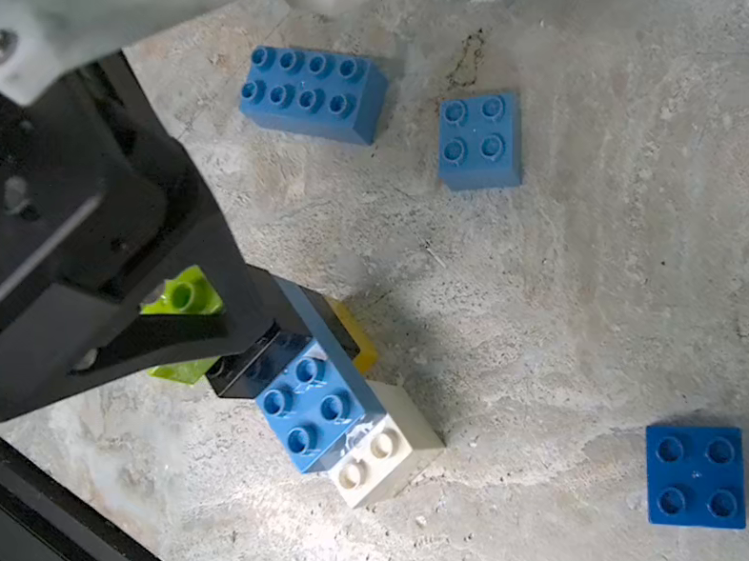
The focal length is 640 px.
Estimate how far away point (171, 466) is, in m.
0.30
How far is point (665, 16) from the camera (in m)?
0.27
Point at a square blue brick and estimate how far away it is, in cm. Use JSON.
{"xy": [694, 490], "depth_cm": 22.4}
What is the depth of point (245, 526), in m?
0.29
